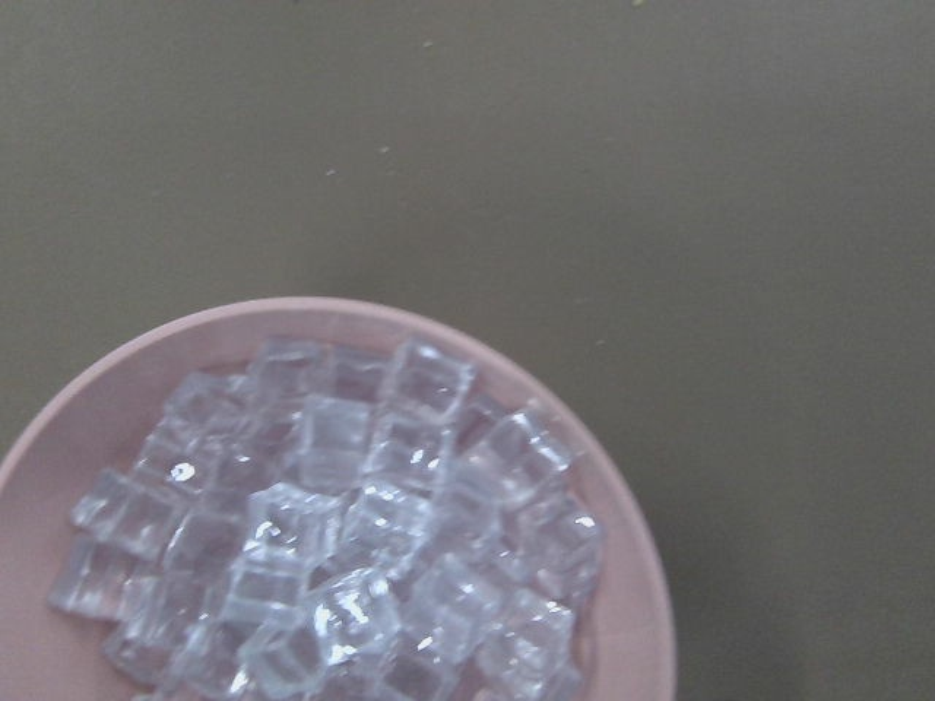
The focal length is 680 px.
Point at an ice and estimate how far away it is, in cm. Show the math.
Pixel: (427, 386)
Edge pixels: (390, 367), (463, 397)
Apparent span = sqrt((463 - 390)^2 + (397 - 367)^2) = 79 px
Physical span: about 2.4 cm
Distance from the camera = focal length * physical span / apparent span = 680 * 2.4 / 79 = 20.7 cm
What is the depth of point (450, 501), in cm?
21.7
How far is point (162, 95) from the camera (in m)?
0.287
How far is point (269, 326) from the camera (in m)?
0.204
